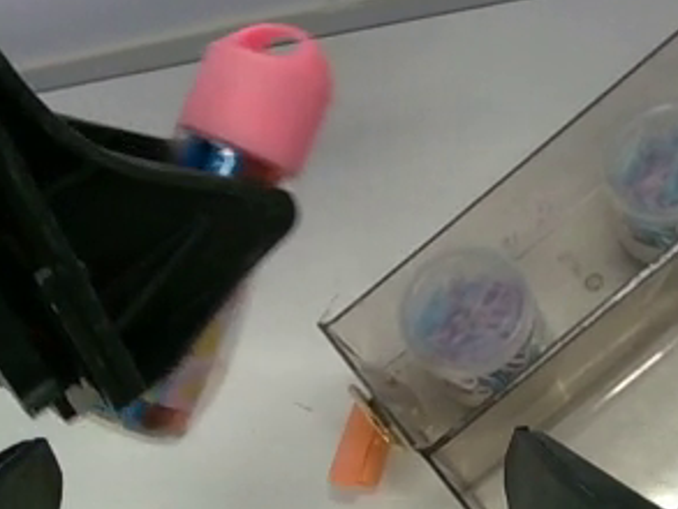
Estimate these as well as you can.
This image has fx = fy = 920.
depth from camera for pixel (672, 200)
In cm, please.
39.1 cm
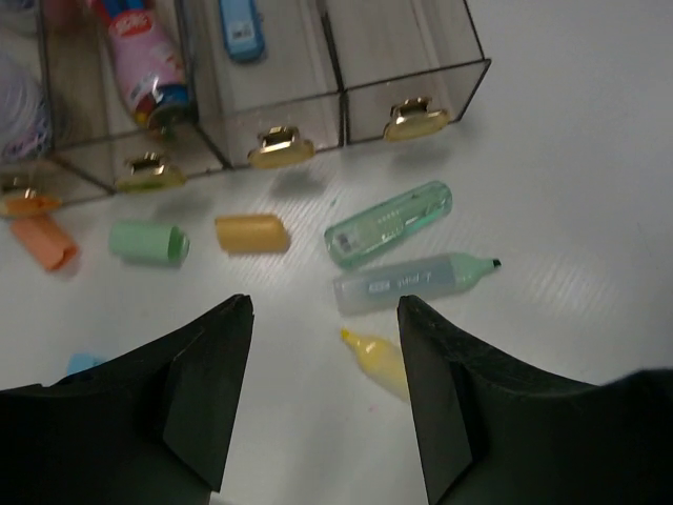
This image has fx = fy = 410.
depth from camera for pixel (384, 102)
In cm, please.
23.1 cm
